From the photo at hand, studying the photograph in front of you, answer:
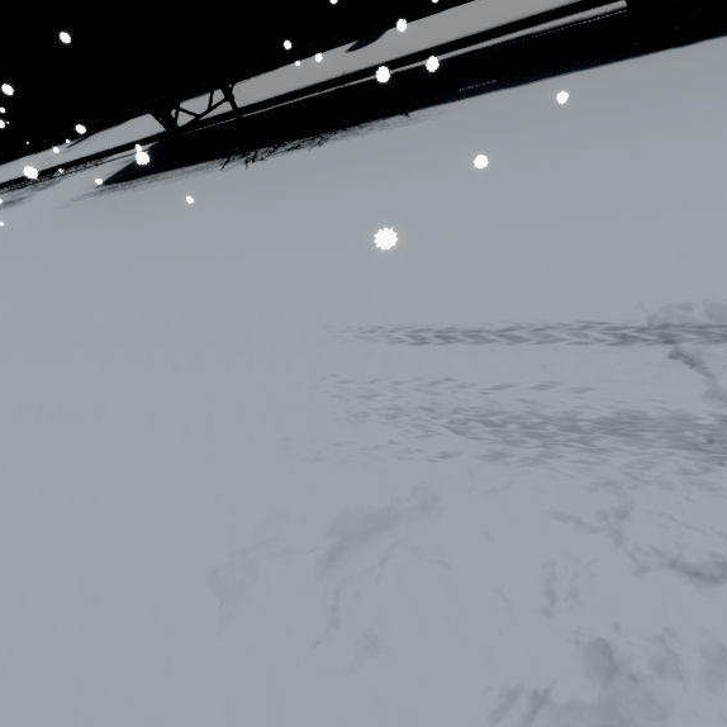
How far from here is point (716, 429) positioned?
6.19 feet

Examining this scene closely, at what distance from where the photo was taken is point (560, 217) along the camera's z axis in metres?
3.44

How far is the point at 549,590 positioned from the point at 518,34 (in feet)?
32.2

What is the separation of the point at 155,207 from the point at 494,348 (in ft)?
24.9

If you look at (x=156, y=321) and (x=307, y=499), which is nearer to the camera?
(x=307, y=499)

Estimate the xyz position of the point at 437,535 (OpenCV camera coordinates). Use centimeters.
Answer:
(37, 85, 199)

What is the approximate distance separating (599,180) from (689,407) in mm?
2542

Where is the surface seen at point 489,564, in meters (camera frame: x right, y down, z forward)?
(0.58, 0.92, 1.83)

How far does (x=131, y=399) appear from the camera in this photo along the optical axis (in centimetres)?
366

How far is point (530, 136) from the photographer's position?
4706mm

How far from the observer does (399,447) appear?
7.90ft

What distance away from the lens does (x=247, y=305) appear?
4112 mm

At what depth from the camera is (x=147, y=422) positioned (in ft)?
11.0

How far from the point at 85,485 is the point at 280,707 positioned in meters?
2.25

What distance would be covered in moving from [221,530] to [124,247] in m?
5.98

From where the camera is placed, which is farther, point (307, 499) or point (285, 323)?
point (285, 323)

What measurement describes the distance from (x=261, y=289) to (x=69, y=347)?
247 centimetres

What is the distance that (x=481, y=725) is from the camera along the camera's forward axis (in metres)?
1.48

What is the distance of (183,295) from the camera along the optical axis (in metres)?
4.76

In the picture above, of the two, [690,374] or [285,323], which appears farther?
[285,323]

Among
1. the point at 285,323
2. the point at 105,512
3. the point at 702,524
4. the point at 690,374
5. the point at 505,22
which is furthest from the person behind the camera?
the point at 505,22

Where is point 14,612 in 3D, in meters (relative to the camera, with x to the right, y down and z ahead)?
(-2.10, 1.50, 2.53)

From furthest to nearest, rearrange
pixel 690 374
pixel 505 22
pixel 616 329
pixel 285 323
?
pixel 505 22
pixel 285 323
pixel 616 329
pixel 690 374
